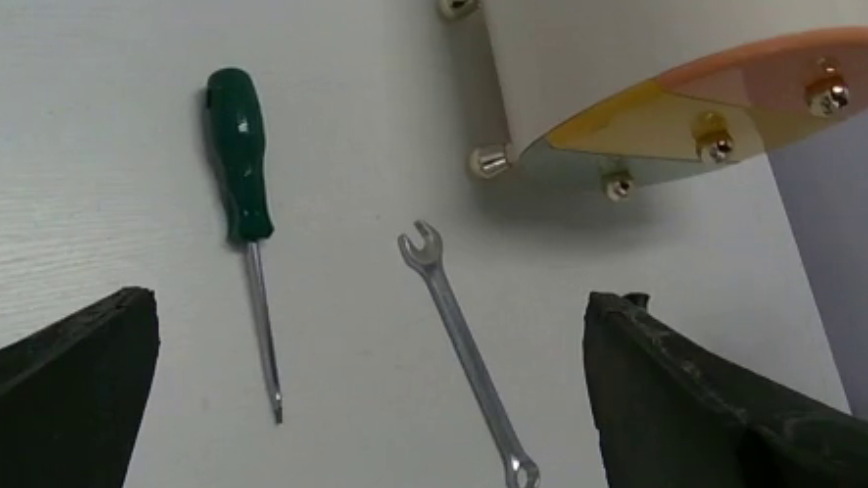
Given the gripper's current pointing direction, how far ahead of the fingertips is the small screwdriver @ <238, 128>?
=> 22.4 centimeters
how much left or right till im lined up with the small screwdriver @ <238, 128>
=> 8.2 centimeters to the left
